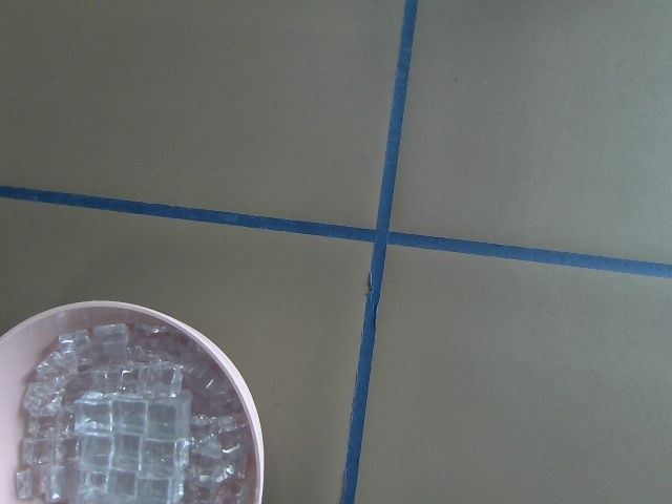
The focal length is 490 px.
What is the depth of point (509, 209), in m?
0.379
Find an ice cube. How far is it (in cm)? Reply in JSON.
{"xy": [91, 406], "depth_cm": 32.7}
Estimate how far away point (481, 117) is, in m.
0.386
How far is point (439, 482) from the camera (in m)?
0.366
